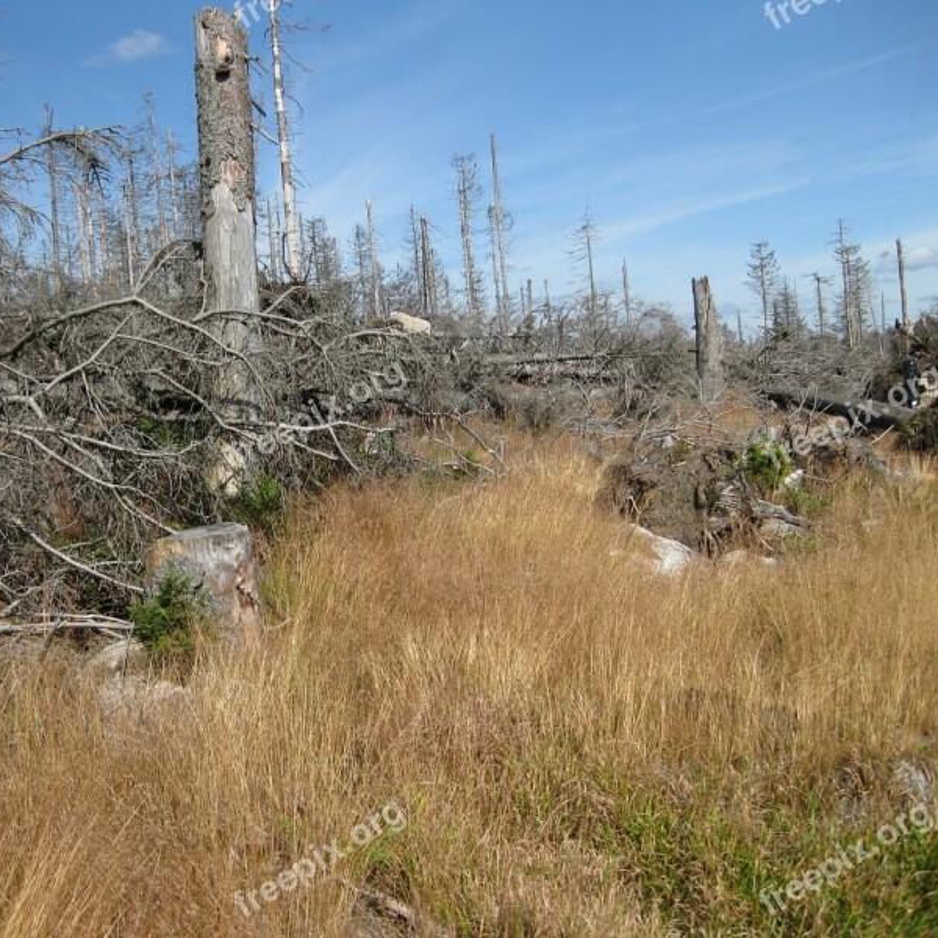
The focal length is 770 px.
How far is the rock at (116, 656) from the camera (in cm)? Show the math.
Endpoints: (87, 669), (143, 645)
Physical size ≈ 34.4 cm
Apparent size = √((143 - 87)² + (669 - 645)²) = 61 px
Depth = focal length × physical size / apparent size = 770 × 34.4 / 61 = 434.2 cm
